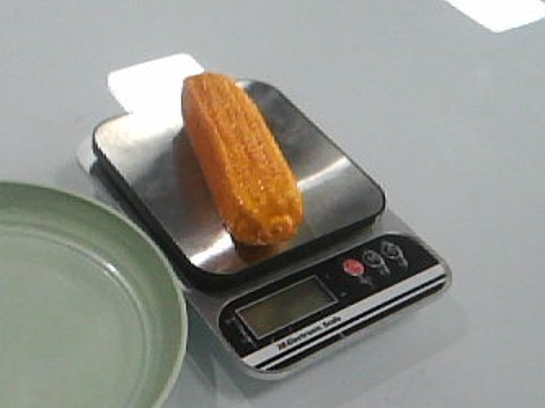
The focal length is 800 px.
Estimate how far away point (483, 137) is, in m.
0.589
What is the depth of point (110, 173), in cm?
46.7
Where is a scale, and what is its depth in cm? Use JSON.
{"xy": [297, 299], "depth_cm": 42.9}
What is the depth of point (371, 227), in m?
0.471
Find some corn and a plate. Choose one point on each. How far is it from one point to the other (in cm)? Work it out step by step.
Corn: at (250, 180), depth ≈ 40.9 cm
Plate: at (15, 302), depth ≈ 42.8 cm
Difference in the image plane ≈ 14.0 cm
Depth difference = 42.8 − 40.9 = 1.9 cm
Straight-line distance = √(difference in the image plane² + depth difference²) = √(14.0² + 1.9²) = 14.1 cm
